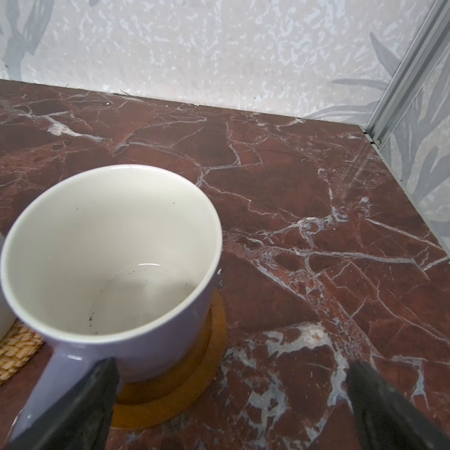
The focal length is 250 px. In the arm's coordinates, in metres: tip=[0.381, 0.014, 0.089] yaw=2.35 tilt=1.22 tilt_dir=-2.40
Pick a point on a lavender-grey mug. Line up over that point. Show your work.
Lavender-grey mug: pixel (111, 253)
Going straight down, the gripper lands at: (209, 413)
Gap right in the image ≈ -0.063 m
Gap up in the image ≈ 0.063 m
Image right, in the arm's axes = (cos(yaw), sin(yaw)) = (cos(2.35), sin(2.35)) = (-0.703, 0.711)
Image up, in the arm's axes = (-sin(yaw), cos(yaw)) = (-0.711, -0.703)
Move = gap right * image right + gap up * image up = -0.063 * (-0.703, 0.711) + 0.063 * (-0.711, -0.703) = (-0.001, -0.089) m
New position = tip + move = (0.381, 0.014) + (-0.001, -0.089) = (0.380, -0.075) m
Distance to move = sqrt((-0.001)^2 + (-0.089)^2) = 0.089 m
Lined up before moving (within 0.02 m)? 0.089 >= 0.02, so no
